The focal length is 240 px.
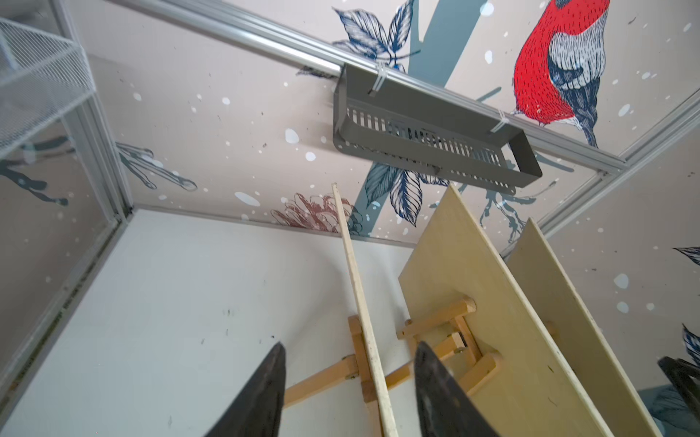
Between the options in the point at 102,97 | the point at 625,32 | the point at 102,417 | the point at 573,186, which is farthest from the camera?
the point at 573,186

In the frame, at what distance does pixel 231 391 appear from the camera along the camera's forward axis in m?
0.404

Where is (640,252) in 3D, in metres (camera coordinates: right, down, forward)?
(0.724, 0.090, 0.607)

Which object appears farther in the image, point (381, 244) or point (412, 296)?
point (381, 244)

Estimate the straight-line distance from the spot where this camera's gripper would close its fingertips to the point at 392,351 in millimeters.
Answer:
512

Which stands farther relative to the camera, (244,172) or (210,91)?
(244,172)

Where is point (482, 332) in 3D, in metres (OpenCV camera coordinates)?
(0.188, 0.156, 0.344)

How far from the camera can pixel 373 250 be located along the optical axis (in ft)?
2.365

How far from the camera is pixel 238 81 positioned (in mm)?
442

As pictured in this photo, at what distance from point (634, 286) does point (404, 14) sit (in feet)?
2.634

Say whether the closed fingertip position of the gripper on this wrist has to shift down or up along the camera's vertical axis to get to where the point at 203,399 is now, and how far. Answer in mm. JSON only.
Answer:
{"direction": "down", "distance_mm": 225}

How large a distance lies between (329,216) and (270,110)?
31.2 centimetres

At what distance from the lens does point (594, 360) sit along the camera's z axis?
0.311 metres

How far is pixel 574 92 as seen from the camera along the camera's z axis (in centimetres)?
53.3

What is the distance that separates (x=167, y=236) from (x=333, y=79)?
1.550ft

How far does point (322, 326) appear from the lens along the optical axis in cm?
51.6

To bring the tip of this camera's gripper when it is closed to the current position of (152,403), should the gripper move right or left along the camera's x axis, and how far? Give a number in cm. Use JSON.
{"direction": "left", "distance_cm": 29.4}

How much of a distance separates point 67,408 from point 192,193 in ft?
1.276

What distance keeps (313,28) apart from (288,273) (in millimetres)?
459

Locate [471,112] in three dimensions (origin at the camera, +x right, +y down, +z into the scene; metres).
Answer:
(0.239, -0.185, 0.477)

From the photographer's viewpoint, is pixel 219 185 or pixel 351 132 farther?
pixel 219 185

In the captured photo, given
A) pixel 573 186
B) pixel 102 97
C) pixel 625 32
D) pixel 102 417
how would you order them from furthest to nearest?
pixel 573 186
pixel 625 32
pixel 102 97
pixel 102 417

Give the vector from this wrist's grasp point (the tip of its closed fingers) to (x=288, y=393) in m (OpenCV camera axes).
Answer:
(-0.083, 0.184, 0.247)

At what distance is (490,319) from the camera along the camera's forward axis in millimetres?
332

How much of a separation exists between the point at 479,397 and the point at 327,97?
53.0 centimetres

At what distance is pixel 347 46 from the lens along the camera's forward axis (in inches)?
16.84

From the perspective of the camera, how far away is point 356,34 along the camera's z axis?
16.41 inches
